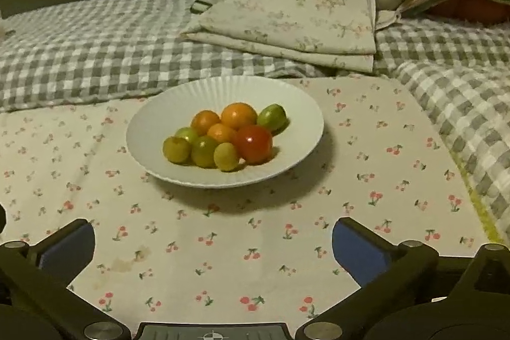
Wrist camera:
| true width of the red tomato | 3.7 cm |
| farther item, the green fruit at 176,148 vs the white plate | the white plate |
| spatial distance the white plate at 167,112 to the red tomato at 253,141 | 13.5 cm |
